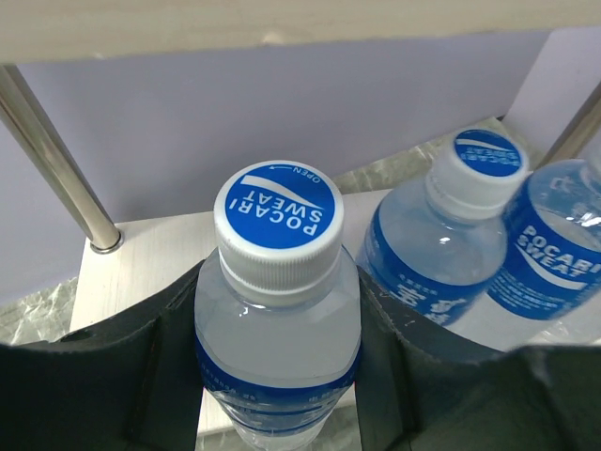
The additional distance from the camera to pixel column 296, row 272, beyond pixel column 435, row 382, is three centimetres.
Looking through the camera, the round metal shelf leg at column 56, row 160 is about twenty-six centimetres away.
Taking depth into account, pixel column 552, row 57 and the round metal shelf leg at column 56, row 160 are sixty-two centimetres apart.
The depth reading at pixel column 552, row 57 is fifty-one centimetres.
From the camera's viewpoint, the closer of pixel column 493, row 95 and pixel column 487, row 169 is pixel column 487, row 169.
